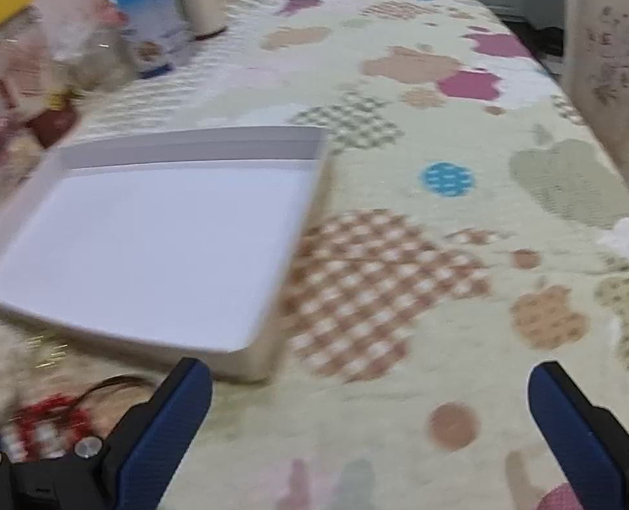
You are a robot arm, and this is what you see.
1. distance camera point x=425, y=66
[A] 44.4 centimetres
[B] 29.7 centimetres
[A] 44.4 centimetres
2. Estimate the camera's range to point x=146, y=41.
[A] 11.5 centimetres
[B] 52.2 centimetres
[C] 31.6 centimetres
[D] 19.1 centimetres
[B] 52.2 centimetres
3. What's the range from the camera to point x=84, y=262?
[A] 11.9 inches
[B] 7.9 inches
[A] 11.9 inches
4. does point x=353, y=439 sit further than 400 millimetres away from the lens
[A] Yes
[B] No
[B] No
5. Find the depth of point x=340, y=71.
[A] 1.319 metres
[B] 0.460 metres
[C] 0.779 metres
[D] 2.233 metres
[B] 0.460 metres
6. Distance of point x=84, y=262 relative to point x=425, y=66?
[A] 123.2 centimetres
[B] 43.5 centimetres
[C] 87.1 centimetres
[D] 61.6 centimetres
[B] 43.5 centimetres
